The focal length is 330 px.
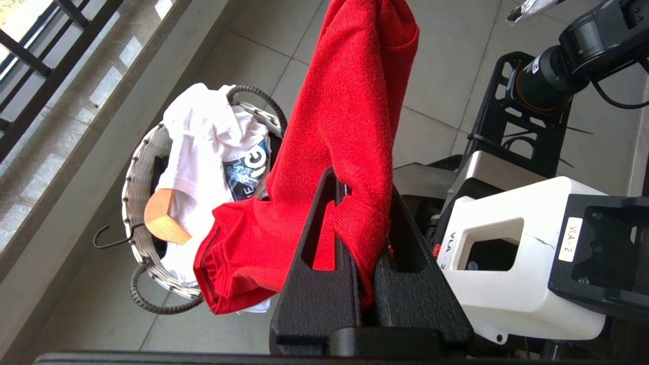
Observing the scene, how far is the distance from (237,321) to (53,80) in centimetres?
71.0

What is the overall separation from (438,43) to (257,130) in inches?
32.89

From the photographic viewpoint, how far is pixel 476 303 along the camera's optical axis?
0.38 meters

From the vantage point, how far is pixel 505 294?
0.34 m

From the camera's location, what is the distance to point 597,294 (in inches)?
10.15

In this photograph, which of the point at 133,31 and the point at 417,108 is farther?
the point at 417,108

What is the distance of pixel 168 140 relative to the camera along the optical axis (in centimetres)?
68.3

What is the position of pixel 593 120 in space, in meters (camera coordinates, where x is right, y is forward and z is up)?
(0.962, 1.179, 0.241)

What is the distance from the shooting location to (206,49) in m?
1.03

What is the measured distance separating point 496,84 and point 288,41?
2.423ft

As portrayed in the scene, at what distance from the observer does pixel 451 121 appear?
3.653 ft

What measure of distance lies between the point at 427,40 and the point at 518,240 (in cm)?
95.4

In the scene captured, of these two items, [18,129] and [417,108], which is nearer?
[18,129]

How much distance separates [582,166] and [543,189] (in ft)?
3.36

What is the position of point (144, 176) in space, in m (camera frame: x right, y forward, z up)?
(-0.369, 0.669, 0.022)

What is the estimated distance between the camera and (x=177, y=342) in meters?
0.88

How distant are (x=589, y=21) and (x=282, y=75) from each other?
82.8 centimetres

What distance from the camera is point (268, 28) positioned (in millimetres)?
1119

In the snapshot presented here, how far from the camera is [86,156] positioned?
28.68 inches

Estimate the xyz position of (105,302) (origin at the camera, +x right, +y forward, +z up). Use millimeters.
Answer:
(-594, 881, -311)

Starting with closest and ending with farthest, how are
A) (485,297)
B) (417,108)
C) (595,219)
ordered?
(595,219), (485,297), (417,108)

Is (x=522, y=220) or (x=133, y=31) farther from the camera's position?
(x=133, y=31)

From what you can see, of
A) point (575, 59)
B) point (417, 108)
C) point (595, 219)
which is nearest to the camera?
point (595, 219)
